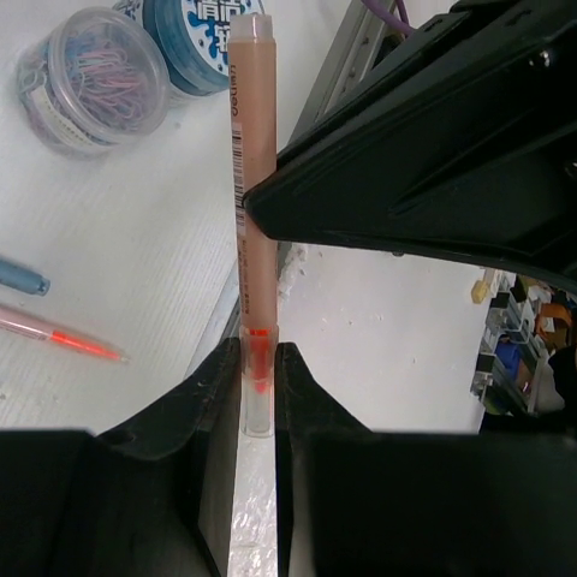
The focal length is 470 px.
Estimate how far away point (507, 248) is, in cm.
12.6
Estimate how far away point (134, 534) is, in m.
0.051
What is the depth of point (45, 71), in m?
0.211
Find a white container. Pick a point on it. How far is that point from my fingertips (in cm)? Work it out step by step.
Where the fingertips would meet: pixel (256, 349), depth ~ 14.9 cm
White container: pixel (93, 83), depth ~ 22.0 cm
Forward = object depth - fingertip depth = 22.0 - 14.9 = 7.1 cm
Right of the fingertips ~ -8.0 cm
Down from the fingertips ~ -11.7 cm
Total distance = sqrt(forward**2 + right**2 + down**2) = sqrt(7.1**2 + (-8.0)**2 + (-11.7)**2) = 15.9 cm
